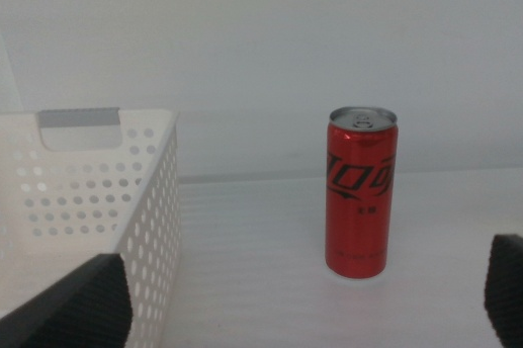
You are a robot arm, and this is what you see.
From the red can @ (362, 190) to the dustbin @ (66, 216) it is 0.275 m.
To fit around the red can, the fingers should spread 0.053 m.
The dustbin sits 0.427 m from the camera.
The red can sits 0.354 m from the camera.
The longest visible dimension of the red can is 0.148 m.
